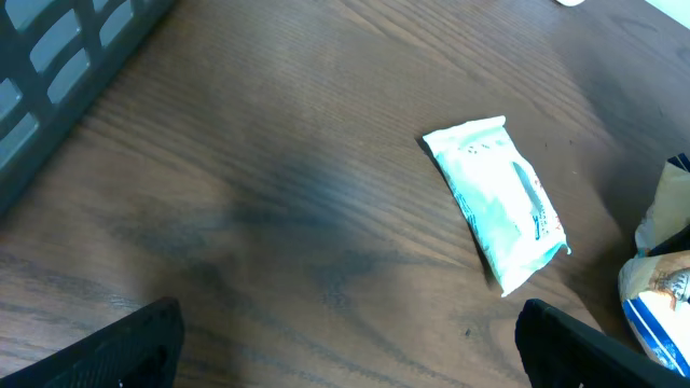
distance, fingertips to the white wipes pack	18.6 cm
